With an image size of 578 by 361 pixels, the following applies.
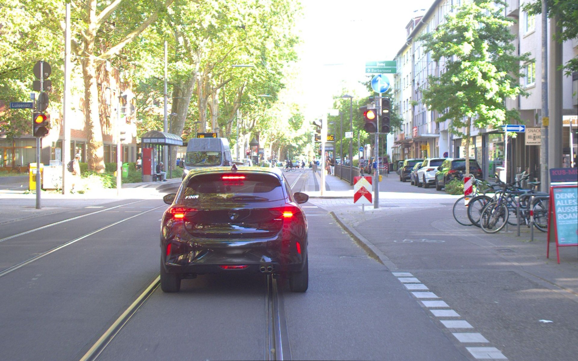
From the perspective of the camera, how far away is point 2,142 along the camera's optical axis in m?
69.2

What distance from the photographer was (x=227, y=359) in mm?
7962

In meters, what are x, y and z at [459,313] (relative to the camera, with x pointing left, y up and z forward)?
(-1.76, -1.38, 10.51)

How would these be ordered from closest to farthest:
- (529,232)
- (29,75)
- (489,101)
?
(529,232) < (489,101) < (29,75)

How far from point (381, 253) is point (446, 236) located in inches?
118

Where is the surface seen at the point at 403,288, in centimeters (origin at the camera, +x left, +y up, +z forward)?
(-140, -133, 1245)

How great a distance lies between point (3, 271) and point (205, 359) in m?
7.06

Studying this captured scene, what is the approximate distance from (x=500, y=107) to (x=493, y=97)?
27.6 inches

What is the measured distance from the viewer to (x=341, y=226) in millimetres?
23801

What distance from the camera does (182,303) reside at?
36.1 ft

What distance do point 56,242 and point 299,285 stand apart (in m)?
8.49

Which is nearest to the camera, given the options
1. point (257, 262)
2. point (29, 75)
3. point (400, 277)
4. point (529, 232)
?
point (257, 262)

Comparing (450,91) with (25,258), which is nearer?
(25,258)

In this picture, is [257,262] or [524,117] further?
[524,117]

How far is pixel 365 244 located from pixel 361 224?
4.09 m

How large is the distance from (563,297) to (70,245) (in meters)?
9.74

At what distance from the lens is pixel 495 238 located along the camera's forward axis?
63.0 ft

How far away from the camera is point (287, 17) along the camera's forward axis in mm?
73944

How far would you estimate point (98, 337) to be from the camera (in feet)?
29.2

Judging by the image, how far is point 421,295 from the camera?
11.8 meters

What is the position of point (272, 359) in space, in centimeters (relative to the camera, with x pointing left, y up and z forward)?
(11, -142, 804)

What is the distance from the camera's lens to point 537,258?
15.8m

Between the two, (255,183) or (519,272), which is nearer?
(255,183)
